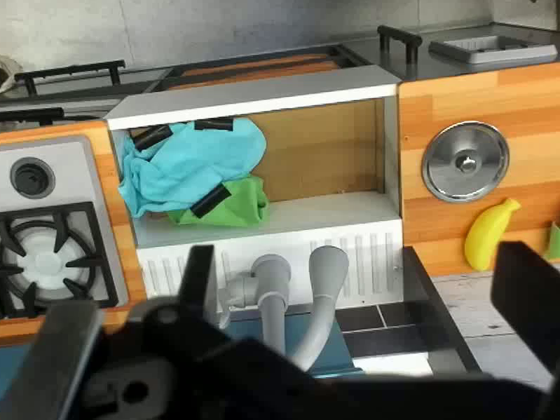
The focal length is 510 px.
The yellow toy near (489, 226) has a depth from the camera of 24.3 inches.
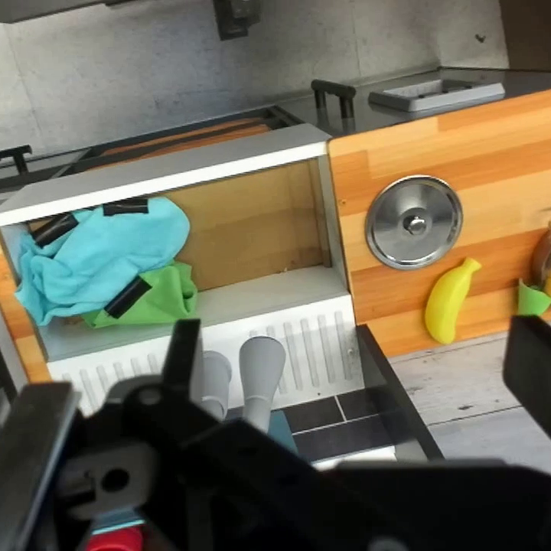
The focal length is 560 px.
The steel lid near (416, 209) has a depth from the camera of 22.1 inches.
